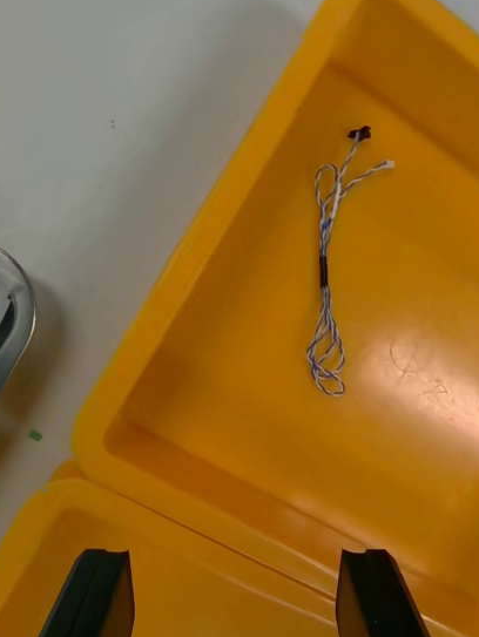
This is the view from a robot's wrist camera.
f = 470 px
As seen in the photo, which lies farther from the camera: pixel (44, 466) or pixel (457, 487)? Reply in plain English.
Looks like pixel (457, 487).
how far away is pixel (355, 68) from the camera in this shot
Use centimetres. Reply in plain English.
The camera is 30.3 cm from pixel (355, 68).
Check whether the distance from the camera to pixel (174, 418) is below 50 cm. Write 1 for yes and 0 for no.
1
How long would a straight line from pixel (355, 68) to pixel (325, 359) be, in centimetres? Reply in plain English.
~18.9 cm
